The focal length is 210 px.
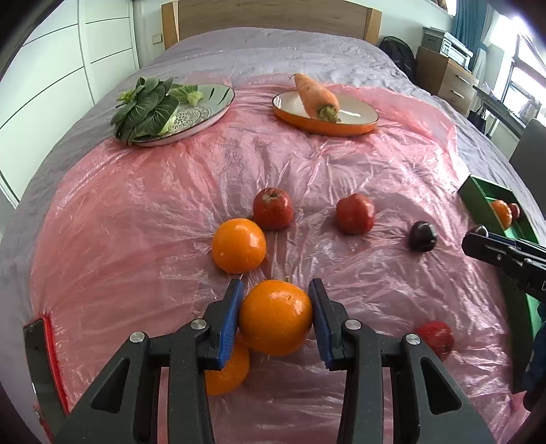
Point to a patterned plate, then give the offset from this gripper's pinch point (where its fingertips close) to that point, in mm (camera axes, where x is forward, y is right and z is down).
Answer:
(205, 112), offset (162, -112, -228)

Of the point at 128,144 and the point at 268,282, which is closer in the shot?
the point at 268,282

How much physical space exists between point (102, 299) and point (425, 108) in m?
0.531

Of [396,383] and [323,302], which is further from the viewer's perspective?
[323,302]

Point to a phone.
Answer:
(41, 369)

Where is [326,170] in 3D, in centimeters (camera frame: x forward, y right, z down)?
(19.7, 5.2, -6.0)

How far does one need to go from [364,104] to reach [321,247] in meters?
0.305

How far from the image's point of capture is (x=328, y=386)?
0.097 meters

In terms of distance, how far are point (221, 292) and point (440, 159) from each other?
13.31 inches

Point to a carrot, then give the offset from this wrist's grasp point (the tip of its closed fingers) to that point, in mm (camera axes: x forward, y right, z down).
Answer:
[316, 97], offset (112, 59, -218)

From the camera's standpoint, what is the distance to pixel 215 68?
0.451 metres

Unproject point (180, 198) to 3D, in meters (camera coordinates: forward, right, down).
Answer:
(0.165, -0.079, -0.027)

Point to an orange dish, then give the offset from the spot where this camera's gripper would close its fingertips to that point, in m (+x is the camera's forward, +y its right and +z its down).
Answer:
[324,127], offset (0.110, 0.065, -0.166)

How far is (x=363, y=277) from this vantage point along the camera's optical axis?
0.138 meters

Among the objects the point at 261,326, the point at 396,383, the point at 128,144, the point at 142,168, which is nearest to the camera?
the point at 396,383

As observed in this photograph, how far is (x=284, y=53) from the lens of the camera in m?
0.623

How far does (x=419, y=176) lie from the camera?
0.656 feet

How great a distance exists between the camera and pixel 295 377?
10.3cm

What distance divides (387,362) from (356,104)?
37.7 cm

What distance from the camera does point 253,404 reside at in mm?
92

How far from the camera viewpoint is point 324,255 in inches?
5.86
